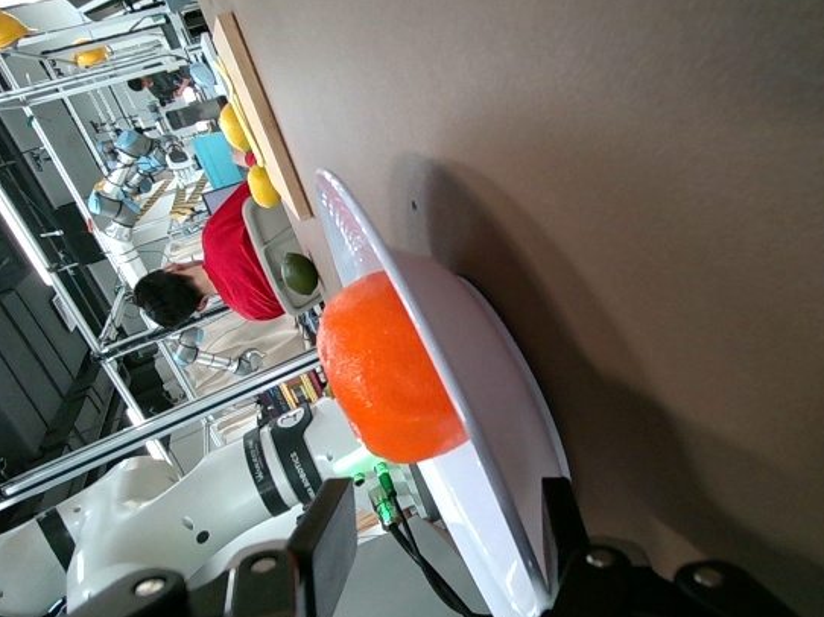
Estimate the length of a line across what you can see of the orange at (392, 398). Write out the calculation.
Physical span ~ 6.3 cm
Endpoints: (340, 294), (422, 458)
Apparent span = sqrt((422 - 340)**2 + (458 - 294)**2) = 183 px
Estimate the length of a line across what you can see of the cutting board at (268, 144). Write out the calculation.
Physical span ~ 23.4 cm
Endpoints: (217, 18), (299, 219)
Apparent span = sqrt((299 - 217)**2 + (219 - 18)**2) = 217 px
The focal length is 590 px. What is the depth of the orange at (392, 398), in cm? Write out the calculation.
Distance from the camera = focal length * physical span / apparent span = 590 * 6.3 / 183 = 20.3 cm
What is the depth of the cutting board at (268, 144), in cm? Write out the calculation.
Distance from the camera = focal length * physical span / apparent span = 590 * 23.4 / 217 = 63.6 cm
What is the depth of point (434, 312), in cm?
15.1
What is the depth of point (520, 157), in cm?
14.7
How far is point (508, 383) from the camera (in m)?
0.160
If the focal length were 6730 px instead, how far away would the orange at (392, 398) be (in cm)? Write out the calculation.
Distance from the camera = focal length * physical span / apparent span = 6730 * 6.3 / 183 = 231.7 cm
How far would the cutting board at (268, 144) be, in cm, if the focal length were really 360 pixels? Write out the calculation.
Distance from the camera = focal length * physical span / apparent span = 360 * 23.4 / 217 = 38.8 cm
